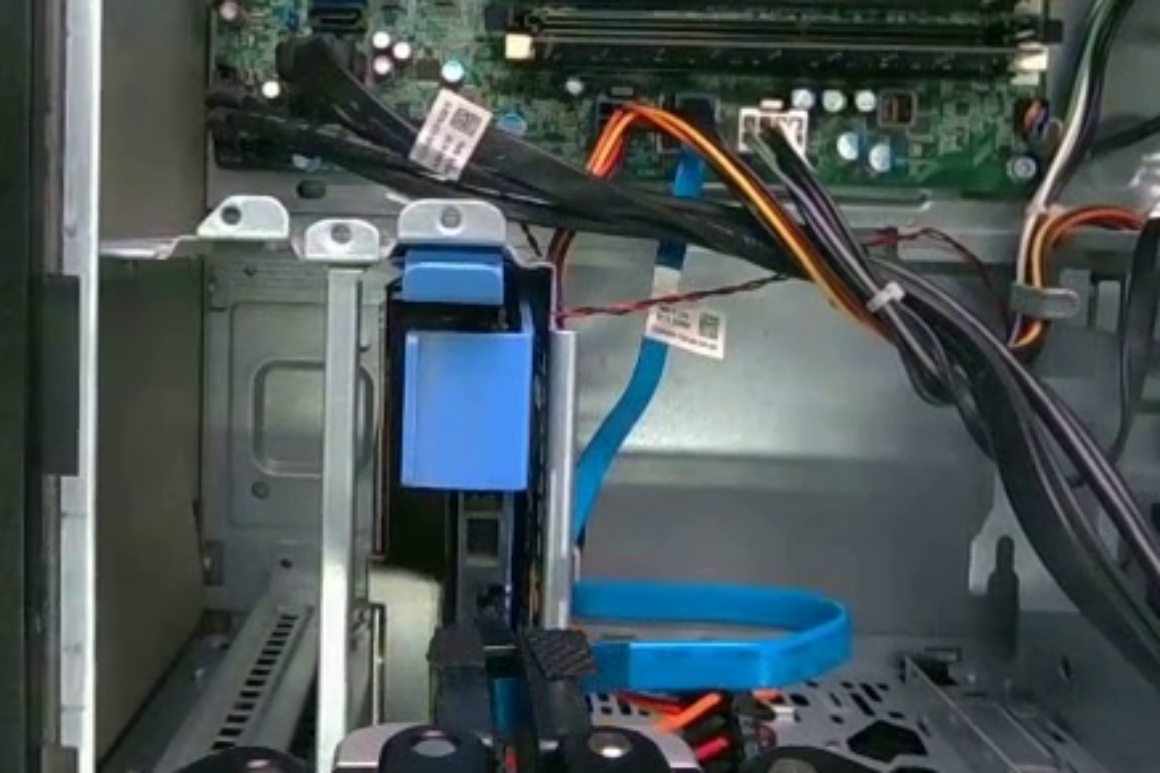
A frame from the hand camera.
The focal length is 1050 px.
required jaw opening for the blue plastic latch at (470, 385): 2 centimeters
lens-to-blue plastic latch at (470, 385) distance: 17 centimeters
